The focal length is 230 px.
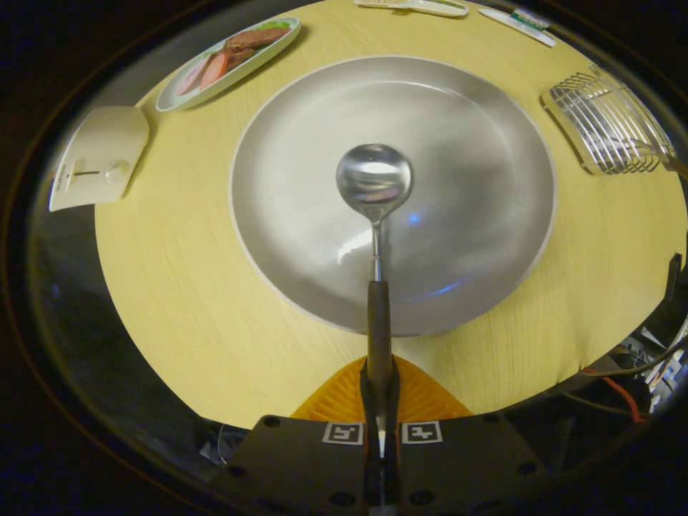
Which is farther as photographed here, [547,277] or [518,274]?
[547,277]

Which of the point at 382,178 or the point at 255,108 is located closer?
the point at 382,178

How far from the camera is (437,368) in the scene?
16.6cm

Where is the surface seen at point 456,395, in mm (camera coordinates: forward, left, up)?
(169, -102, -153)

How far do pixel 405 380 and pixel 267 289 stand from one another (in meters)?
0.13

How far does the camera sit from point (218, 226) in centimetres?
18.3

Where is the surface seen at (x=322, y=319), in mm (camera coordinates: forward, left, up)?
(139, 14, -43)

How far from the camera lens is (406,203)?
0.473 ft

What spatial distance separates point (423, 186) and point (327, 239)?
75 millimetres

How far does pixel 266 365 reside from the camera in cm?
20.6

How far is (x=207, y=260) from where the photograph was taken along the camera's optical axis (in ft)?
0.63

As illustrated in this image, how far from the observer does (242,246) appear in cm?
14.1

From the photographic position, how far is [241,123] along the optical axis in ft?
0.53

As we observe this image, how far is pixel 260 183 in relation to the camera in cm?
15.1

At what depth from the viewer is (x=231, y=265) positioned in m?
0.19

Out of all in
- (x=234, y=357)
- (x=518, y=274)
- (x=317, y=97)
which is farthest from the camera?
(x=234, y=357)

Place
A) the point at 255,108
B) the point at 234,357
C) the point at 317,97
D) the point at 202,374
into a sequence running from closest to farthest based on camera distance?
the point at 317,97, the point at 255,108, the point at 234,357, the point at 202,374

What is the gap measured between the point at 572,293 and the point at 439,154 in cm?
17.5

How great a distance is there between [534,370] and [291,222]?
0.27m

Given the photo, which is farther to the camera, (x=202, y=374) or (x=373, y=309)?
(x=202, y=374)

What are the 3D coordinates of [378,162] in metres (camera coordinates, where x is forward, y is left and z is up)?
(0.134, -0.019, 0.068)

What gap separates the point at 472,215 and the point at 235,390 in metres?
0.34

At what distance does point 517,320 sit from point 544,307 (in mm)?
29
